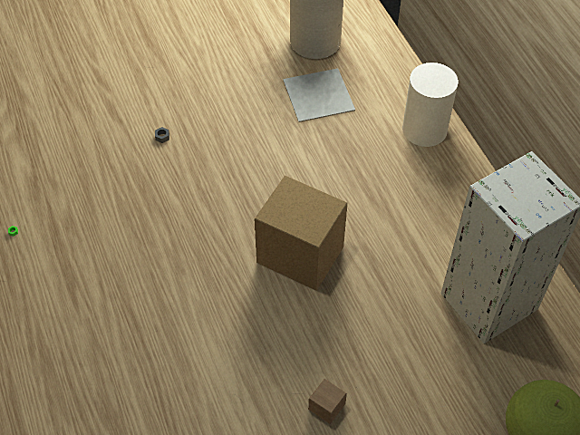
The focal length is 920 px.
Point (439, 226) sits one hundred three centimetres from the camera.
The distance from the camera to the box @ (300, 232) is ninety-two centimetres.
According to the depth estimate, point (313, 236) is ninety-two centimetres from the camera.
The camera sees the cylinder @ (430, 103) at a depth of one hundred three centimetres.
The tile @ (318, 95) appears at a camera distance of one hundred fourteen centimetres.
